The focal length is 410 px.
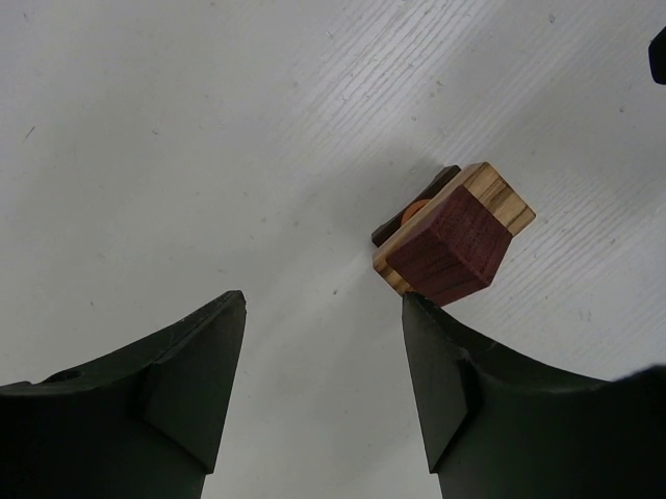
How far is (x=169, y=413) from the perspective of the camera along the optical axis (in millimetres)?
87

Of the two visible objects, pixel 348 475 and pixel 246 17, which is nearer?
pixel 246 17

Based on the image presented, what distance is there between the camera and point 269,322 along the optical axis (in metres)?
0.261

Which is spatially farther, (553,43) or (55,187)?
(55,187)

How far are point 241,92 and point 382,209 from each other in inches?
4.22

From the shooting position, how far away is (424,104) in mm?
230

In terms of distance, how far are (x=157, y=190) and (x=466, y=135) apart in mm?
188

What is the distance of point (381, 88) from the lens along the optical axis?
0.231 meters

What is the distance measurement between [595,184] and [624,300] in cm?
7.3

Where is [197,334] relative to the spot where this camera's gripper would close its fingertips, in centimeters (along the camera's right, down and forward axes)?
(-3.0, 0.4, -4.5)

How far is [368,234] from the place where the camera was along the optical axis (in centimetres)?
24.6

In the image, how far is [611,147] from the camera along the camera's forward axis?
0.227 m

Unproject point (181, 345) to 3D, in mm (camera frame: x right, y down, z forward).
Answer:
(-36, 21, 95)

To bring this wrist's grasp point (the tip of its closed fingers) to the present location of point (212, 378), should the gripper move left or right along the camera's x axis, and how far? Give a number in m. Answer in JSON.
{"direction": "left", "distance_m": 0.029}

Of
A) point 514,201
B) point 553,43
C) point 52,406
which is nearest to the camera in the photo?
point 52,406

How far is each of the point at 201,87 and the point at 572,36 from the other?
210 mm

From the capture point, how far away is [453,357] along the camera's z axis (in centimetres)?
8.5

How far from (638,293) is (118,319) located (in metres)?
0.326

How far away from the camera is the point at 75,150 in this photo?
0.250 m

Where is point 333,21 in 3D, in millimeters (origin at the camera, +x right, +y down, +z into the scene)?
(-1, -131, 226)

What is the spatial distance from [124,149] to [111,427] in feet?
0.736

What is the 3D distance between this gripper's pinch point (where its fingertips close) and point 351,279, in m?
0.103

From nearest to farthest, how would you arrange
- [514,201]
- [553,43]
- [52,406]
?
[52,406]
[514,201]
[553,43]

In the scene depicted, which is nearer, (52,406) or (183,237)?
(52,406)

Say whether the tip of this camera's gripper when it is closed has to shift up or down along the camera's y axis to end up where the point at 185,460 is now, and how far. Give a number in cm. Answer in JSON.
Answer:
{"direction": "down", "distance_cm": 3.3}

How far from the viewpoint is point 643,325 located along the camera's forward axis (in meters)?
0.243

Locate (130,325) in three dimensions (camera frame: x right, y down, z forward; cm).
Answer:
(-13.6, 4.7, 26.8)
